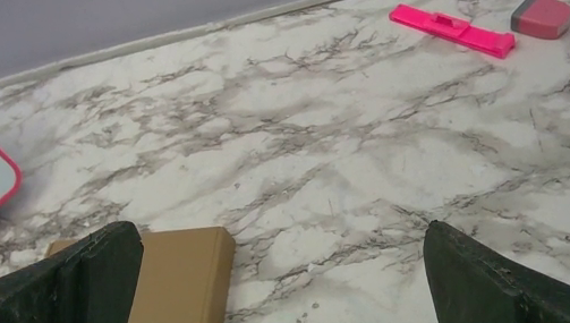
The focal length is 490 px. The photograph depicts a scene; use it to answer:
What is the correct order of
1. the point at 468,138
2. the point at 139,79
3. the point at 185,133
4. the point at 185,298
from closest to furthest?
the point at 185,298
the point at 468,138
the point at 185,133
the point at 139,79

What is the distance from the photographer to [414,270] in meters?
0.412

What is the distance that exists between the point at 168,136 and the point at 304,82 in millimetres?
181

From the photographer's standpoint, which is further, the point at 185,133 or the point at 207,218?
the point at 185,133

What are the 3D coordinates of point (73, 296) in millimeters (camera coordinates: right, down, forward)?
(-45, 29, 106)

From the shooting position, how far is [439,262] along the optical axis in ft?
0.434

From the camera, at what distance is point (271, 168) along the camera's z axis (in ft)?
1.746

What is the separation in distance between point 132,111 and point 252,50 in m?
0.181

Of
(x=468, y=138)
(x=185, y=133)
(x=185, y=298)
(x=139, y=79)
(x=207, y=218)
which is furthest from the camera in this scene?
(x=139, y=79)

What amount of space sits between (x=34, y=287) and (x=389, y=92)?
1.608 feet

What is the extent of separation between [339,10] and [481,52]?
207 mm

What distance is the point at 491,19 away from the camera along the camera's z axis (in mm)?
564

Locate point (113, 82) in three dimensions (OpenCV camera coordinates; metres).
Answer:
(-0.250, -0.116, 0.725)

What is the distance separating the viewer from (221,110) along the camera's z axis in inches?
24.18

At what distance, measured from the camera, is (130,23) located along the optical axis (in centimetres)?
76.0

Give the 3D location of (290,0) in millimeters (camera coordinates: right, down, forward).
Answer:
(8, -232, 714)

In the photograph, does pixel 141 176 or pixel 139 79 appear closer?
pixel 141 176

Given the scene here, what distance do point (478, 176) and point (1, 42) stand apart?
2.445ft

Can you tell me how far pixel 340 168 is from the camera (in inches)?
19.79

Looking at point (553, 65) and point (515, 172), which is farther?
point (553, 65)

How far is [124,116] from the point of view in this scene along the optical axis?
2.196 feet

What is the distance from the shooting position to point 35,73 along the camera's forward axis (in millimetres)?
812

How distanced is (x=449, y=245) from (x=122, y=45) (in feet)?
2.434
